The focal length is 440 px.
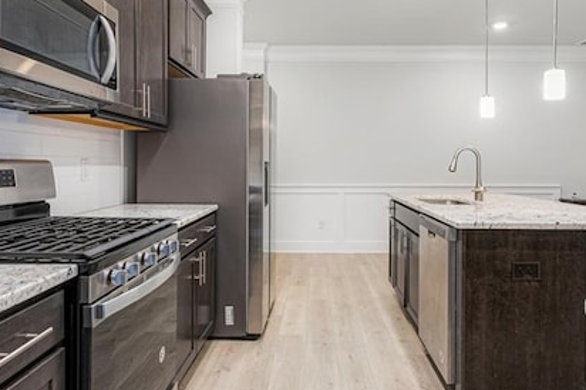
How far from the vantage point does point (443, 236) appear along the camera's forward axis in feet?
7.45

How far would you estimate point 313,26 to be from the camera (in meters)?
4.74

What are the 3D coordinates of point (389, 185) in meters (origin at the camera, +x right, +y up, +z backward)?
(1.27, 0.13, -5.79)

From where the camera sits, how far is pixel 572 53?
5.58m

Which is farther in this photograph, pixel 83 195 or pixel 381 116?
pixel 381 116

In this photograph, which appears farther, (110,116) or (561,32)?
(561,32)

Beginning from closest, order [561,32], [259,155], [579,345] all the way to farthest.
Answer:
[579,345], [259,155], [561,32]

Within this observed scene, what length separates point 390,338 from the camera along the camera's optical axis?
308 cm

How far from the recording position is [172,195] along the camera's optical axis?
9.77 feet

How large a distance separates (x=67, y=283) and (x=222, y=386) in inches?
58.6

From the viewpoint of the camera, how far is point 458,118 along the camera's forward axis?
18.7 ft

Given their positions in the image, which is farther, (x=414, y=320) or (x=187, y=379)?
(x=414, y=320)

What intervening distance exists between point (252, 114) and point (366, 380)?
1767 mm

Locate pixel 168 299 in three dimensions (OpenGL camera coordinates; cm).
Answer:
(-52, -43, -191)

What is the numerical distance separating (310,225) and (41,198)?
161 inches

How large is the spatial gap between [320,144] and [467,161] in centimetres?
196

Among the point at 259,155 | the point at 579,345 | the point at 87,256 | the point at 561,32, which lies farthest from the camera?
the point at 561,32

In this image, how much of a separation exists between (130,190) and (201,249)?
2.57 ft

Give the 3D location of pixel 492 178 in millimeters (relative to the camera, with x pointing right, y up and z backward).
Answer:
(2650, 223, -5760)

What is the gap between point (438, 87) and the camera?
568 cm

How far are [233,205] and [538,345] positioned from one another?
1.89m

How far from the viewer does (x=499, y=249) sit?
2061mm

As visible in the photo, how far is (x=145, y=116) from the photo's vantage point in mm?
2482
